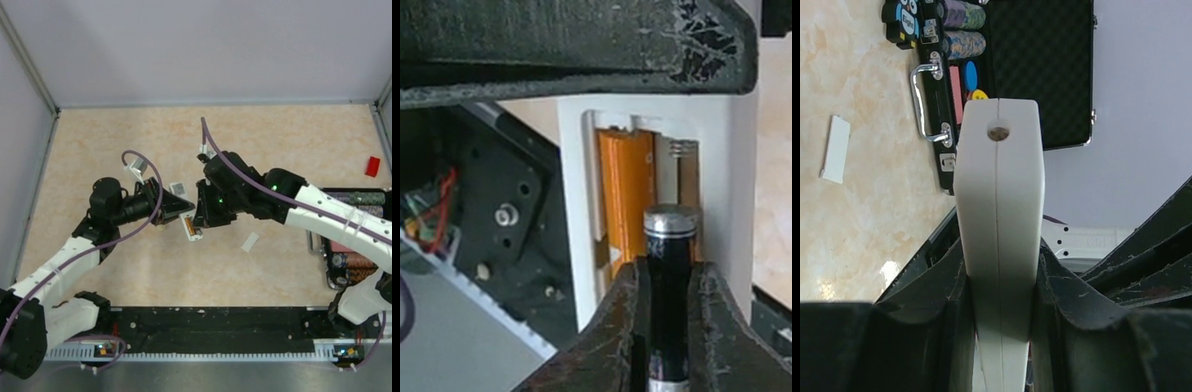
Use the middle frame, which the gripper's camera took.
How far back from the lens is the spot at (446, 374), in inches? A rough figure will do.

Looks like 22 inches.

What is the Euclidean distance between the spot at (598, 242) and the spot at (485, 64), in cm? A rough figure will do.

Best guess: 4 centimetres.

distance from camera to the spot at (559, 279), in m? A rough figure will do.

0.46 metres.

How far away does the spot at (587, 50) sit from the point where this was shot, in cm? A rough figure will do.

That's 13 centimetres.

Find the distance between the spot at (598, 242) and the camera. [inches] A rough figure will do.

6 inches, roughly.

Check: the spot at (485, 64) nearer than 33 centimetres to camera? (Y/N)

Y

